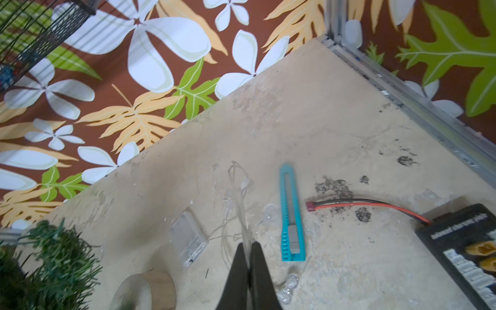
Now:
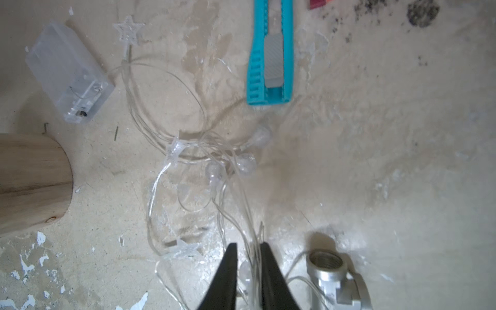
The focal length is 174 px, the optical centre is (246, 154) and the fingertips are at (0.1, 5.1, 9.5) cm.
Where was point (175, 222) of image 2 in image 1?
out of view
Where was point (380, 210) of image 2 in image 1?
out of view
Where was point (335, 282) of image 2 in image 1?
out of view
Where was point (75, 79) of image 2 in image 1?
[191, 242]
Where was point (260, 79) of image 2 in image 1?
[287, 244]
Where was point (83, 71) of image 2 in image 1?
[196, 238]
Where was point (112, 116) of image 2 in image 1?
[206, 262]
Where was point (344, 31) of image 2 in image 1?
[327, 221]
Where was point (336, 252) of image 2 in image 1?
out of view
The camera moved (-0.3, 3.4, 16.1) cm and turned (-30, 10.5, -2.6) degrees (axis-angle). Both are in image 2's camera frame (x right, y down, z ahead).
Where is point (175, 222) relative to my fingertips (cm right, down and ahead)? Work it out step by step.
Match in image 1: out of view, so can't triangulate
Depth ~ 16.0 cm
Right of the camera ~ -6.6 cm
Down from the camera ~ 5.9 cm
Offset = (right, down, depth) - fingertips = (-6.6, 5.9, 16.0) - (0.1, 5.1, 9.5) = (-6.7, 0.8, 6.5) cm
Between the fingers? no
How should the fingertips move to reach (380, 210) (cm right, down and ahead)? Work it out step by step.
Match in image 1: out of view, so can't triangulate
Depth ~ 12.5 cm
Right of the camera ~ 9.6 cm
Down from the camera ~ 3.7 cm
Offset = (right, down, depth) - fingertips = (9.6, 3.7, 12.5) - (0.1, 5.1, 9.5) = (9.5, -1.4, 3.0) cm
Between the fingers? no
